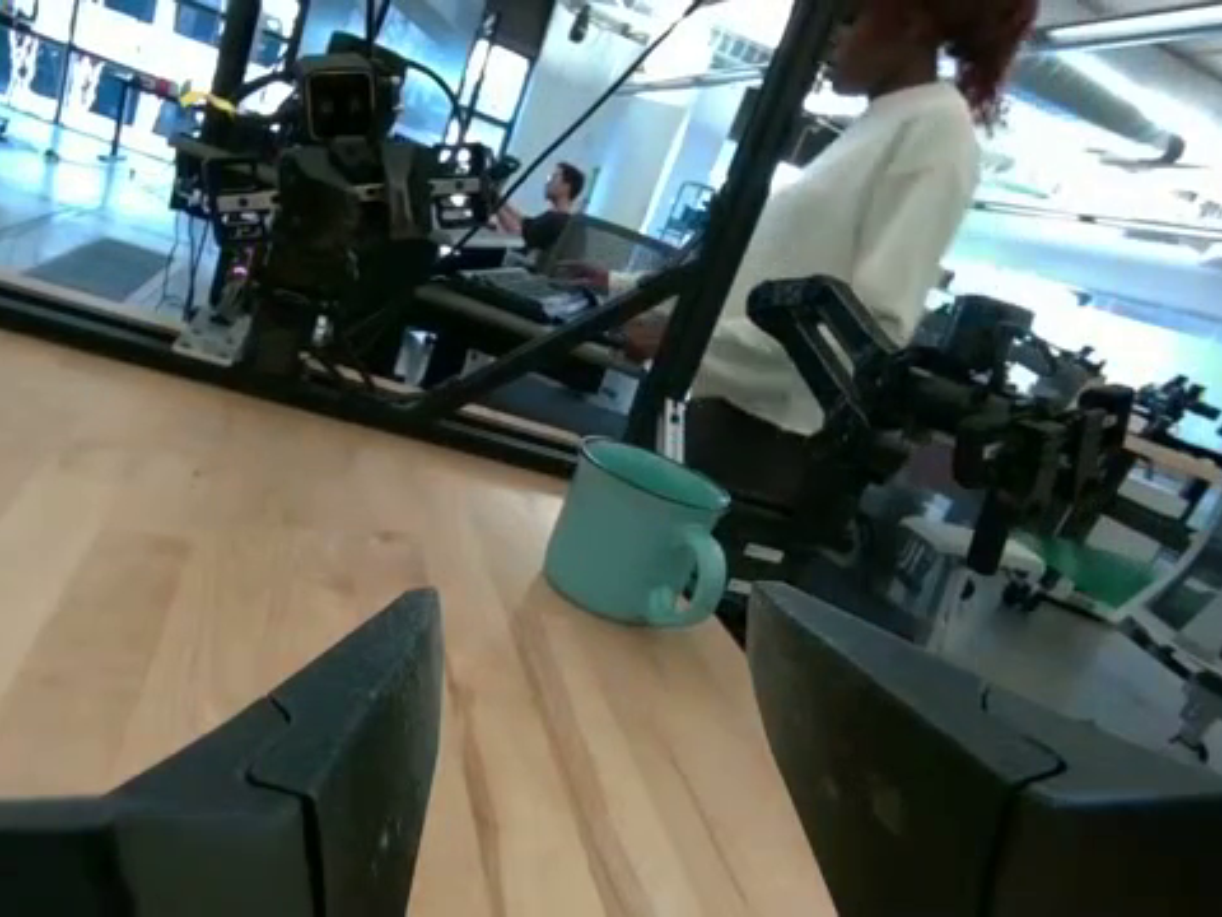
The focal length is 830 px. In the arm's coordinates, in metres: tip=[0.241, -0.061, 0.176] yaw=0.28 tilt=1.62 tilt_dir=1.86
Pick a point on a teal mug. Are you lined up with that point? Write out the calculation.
Teal mug: at (635, 543)
Where the gripper would land if lowered vertically: below the image
Gap right in the image ≈ 0.114 m
Gap up in the image ≈ 0.386 m
Image right, in the arm's axes = (cos(yaw), sin(yaw)) = (cos(0.28), sin(0.28)) = (0.961, 0.276)
Image up, in the arm's axes = (-sin(yaw), cos(yaw)) = (-0.276, 0.961)
Move = gap right * image right + gap up * image up = 0.114 * (0.961, 0.276) + 0.386 * (-0.276, 0.961) = (0.003, 0.402) m
Target = tip + move = (0.241, -0.061) + (0.003, 0.402) = (0.244, 0.341) m
Length of the move = sqrt(0.003^2 + 0.402^2) = 0.402 m
Lined up (within 0.02 m)? 0.402 >= 0.02, so no
